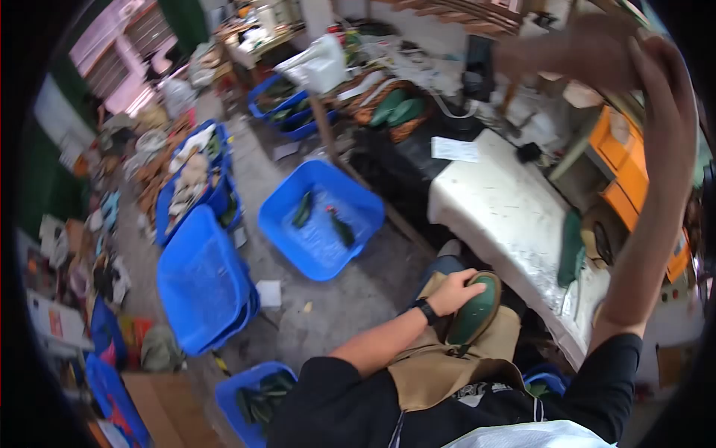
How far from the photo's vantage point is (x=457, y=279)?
438 mm

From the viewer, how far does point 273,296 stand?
1168mm

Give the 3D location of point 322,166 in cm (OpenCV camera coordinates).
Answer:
(-26.2, -29.5, 128.1)

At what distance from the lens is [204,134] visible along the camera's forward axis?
133.4 cm

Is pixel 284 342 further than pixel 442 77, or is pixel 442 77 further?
pixel 284 342

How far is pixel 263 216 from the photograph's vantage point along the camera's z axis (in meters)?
1.27

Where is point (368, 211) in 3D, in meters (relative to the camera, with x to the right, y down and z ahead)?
(0.002, -0.033, 1.191)

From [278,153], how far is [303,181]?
0.36m

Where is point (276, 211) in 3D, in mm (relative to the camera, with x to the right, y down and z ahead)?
(-537, -38, 1276)

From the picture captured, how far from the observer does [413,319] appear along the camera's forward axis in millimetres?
406

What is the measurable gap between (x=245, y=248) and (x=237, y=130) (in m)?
1.03

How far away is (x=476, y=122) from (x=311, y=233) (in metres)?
1.00

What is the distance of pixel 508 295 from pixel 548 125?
1.880 ft

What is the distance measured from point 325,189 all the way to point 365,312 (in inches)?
28.29

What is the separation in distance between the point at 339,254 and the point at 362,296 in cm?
24.9

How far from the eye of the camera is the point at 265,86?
1396 mm

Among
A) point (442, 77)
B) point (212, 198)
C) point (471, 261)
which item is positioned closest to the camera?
point (442, 77)

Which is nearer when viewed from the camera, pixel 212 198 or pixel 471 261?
pixel 471 261

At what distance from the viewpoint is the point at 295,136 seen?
1.38 meters

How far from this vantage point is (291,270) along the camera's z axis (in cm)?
120.2

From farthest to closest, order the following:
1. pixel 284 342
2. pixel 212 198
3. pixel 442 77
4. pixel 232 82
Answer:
1. pixel 232 82
2. pixel 284 342
3. pixel 212 198
4. pixel 442 77

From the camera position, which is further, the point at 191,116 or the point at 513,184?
the point at 191,116

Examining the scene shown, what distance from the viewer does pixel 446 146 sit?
57.7 centimetres
